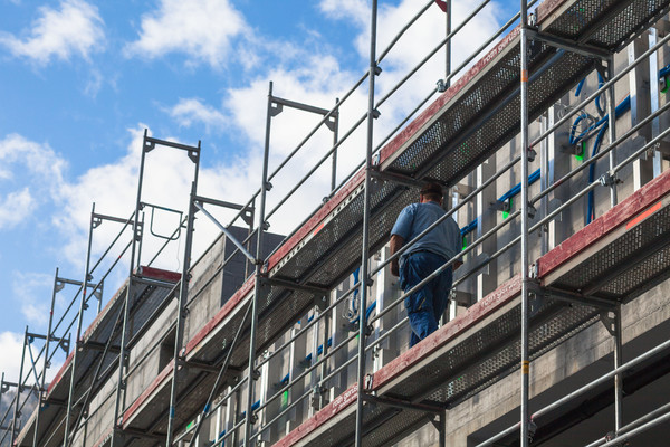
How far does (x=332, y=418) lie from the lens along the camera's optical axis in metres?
15.4

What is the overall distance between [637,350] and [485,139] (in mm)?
2656

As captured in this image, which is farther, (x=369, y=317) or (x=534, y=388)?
(x=369, y=317)

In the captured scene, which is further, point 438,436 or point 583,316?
point 438,436

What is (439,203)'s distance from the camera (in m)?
15.5

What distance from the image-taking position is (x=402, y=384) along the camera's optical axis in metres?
14.2

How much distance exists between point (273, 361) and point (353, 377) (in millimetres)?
3645

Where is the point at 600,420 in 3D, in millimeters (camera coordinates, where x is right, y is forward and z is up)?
(2135, 14966, -1587)

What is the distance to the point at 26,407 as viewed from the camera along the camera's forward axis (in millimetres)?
78511

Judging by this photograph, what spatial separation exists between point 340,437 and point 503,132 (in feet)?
10.3

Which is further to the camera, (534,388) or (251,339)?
(251,339)

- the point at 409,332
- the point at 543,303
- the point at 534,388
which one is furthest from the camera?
the point at 409,332

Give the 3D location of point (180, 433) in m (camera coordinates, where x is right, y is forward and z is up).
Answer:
(-2.07, 24.90, -2.80)

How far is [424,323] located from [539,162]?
6.01 ft

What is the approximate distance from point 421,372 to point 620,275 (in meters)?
2.45

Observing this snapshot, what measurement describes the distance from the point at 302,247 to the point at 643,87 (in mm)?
4413

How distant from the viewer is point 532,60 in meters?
14.0

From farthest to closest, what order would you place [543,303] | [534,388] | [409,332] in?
1. [409,332]
2. [534,388]
3. [543,303]

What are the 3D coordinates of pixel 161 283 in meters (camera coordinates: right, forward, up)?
(-2.43, 25.99, -0.84)

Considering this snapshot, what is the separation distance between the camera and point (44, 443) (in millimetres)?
33671

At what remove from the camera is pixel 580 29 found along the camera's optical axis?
13.2 metres

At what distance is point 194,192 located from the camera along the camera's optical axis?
22743 millimetres

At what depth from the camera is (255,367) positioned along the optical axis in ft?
61.2
